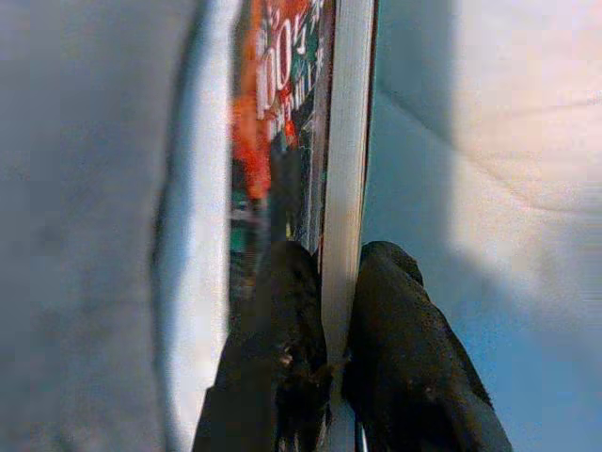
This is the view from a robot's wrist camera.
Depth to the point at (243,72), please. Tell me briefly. Around 194mm.
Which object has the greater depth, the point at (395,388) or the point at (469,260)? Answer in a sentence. The point at (469,260) is the farther one.
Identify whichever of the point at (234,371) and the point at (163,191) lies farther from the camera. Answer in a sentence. The point at (163,191) is the more distant one.
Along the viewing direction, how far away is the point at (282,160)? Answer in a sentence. Its depth is about 133mm.
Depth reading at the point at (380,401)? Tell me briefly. About 65mm from the camera.
